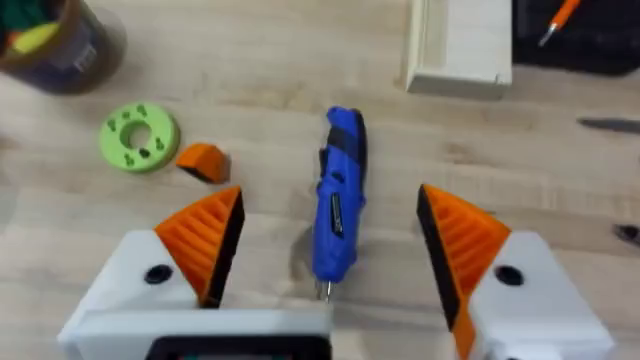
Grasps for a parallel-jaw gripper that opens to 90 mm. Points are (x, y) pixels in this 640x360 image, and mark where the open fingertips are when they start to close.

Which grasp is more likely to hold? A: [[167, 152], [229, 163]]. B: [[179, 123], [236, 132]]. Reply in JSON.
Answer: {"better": "A", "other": "misses"}

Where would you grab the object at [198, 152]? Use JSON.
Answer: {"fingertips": [[167, 155], [227, 162]]}

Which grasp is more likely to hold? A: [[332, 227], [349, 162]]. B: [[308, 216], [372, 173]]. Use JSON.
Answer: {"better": "B", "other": "too_narrow"}

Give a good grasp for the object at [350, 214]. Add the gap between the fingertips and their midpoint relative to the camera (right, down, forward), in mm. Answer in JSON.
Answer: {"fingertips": [[308, 191], [374, 195]], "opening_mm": 78, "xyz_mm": [19, 22, 427]}

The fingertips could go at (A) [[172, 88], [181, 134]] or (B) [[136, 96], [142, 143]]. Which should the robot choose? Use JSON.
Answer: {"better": "B", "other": "finger_hits_object"}

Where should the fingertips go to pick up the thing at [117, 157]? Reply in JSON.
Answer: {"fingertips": [[145, 179], [178, 114]]}

